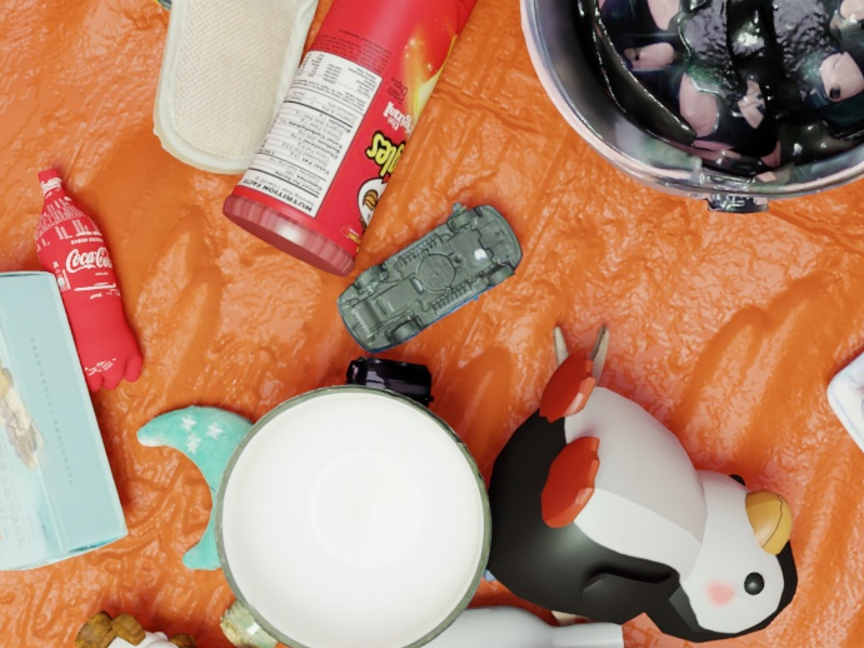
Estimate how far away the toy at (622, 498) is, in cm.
67.4
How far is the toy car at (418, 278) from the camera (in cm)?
71.3
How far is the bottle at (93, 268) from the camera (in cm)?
72.2
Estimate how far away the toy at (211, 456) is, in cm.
72.8
